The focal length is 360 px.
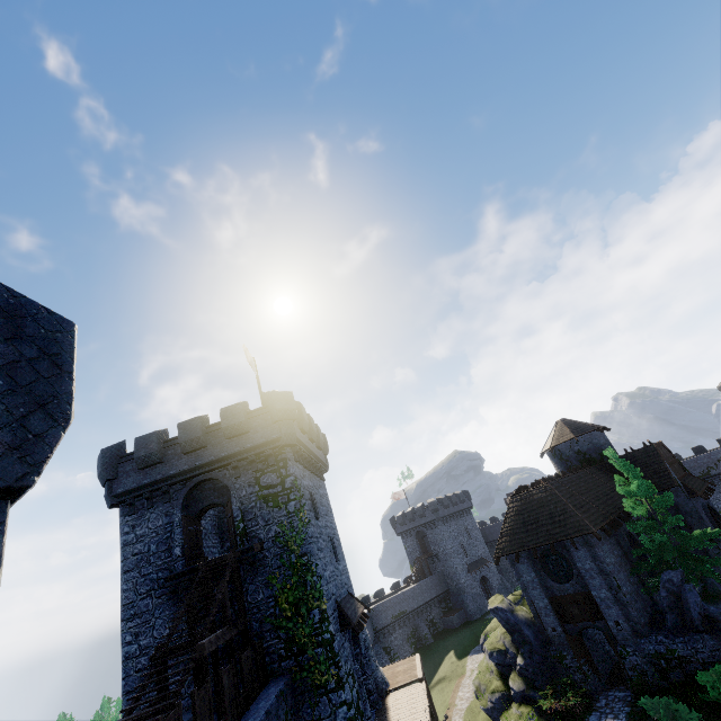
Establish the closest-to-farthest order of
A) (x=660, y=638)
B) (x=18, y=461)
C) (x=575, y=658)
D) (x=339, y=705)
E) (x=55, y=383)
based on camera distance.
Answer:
(x=18, y=461) → (x=55, y=383) → (x=339, y=705) → (x=660, y=638) → (x=575, y=658)

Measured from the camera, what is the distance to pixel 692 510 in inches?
1046

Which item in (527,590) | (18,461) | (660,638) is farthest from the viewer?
(527,590)

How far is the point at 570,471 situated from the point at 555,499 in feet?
22.0

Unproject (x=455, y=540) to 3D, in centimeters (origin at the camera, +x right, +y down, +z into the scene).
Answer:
(1578, 2978, 5975)

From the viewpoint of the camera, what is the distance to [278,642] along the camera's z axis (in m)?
16.5

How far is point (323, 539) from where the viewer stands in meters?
21.5

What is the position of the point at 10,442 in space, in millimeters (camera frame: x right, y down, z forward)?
(-2864, 669, 2951)

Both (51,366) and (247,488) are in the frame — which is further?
(247,488)

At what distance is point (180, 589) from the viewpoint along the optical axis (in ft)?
58.6

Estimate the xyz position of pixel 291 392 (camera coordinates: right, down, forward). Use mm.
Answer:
(-4177, 1936, 21734)

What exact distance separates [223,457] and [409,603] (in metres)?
45.6

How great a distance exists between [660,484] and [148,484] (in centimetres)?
3599

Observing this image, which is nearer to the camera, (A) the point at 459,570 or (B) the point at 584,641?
(B) the point at 584,641

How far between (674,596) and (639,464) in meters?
13.8

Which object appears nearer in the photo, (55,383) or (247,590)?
(55,383)

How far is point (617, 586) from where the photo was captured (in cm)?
2002

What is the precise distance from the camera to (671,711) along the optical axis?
15891 mm

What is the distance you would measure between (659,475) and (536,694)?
1870 centimetres

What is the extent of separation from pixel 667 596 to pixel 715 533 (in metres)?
4.53

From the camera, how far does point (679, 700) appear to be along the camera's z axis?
1677cm

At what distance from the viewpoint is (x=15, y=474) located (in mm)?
2869

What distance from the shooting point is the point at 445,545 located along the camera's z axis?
5853 cm
